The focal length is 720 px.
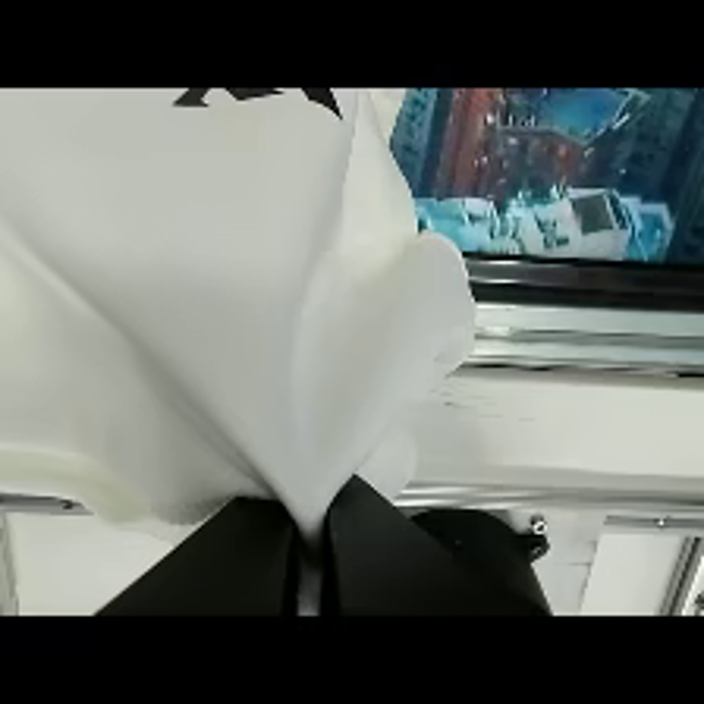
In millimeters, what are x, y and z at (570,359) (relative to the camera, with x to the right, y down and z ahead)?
(152, -18, 413)

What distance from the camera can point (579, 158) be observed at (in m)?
0.36

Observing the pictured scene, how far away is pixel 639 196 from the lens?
37.4 centimetres

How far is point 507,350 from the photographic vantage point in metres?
0.41

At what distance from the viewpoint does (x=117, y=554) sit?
0.47m

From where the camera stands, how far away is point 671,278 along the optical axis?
1.287 feet

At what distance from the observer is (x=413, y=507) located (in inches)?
17.83

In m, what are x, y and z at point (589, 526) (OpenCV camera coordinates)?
(0.182, 0.087, 0.463)

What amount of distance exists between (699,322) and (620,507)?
0.13 m

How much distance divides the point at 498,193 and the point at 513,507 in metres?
0.20

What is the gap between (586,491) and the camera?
17.83 inches

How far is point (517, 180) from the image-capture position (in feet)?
1.21

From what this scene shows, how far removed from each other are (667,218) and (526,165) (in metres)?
0.08

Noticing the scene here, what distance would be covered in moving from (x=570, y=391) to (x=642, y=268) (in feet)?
0.26

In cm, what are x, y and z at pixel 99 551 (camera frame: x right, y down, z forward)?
(-13.5, 10.5, 47.3)

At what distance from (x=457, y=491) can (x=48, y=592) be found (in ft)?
0.92

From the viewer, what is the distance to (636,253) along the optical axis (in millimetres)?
388

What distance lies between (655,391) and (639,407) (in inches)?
0.49
